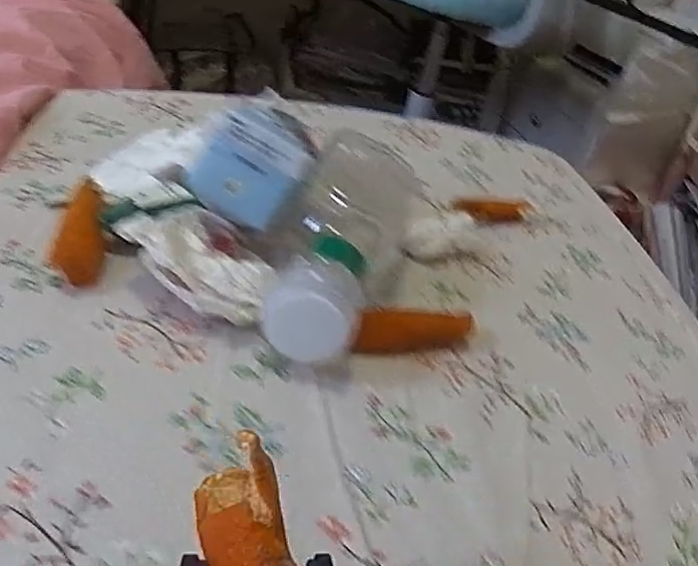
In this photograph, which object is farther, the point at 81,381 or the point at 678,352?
the point at 678,352

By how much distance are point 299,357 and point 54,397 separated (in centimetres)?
10.5

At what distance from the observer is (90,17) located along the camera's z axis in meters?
0.678

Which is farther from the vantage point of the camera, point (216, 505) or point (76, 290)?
point (76, 290)

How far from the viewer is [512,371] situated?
314mm

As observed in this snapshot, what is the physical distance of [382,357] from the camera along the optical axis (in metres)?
0.297

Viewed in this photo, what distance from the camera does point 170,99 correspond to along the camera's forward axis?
51.9 cm

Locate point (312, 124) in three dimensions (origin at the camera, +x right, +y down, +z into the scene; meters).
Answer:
(-0.028, -0.139, 0.527)

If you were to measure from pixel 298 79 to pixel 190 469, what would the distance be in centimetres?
145.5

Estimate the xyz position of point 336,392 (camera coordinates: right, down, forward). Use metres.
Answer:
(-0.005, 0.048, 0.270)

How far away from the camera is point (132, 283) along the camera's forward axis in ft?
0.993

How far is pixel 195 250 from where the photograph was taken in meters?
0.280

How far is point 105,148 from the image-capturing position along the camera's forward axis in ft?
1.388

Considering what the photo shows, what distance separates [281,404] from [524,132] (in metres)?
1.230

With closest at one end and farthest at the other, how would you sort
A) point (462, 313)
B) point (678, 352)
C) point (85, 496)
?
point (85, 496) → point (462, 313) → point (678, 352)

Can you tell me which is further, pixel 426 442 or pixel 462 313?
pixel 462 313

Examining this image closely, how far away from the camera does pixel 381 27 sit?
5.519ft

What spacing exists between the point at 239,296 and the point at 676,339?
0.300m

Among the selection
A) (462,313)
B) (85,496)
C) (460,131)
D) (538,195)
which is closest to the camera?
(85,496)

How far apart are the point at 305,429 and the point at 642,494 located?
16.6cm

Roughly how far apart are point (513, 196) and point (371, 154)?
0.614 ft

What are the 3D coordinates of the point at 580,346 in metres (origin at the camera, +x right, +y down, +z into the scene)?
(0.138, 0.032, 0.348)

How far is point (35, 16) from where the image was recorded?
587 millimetres
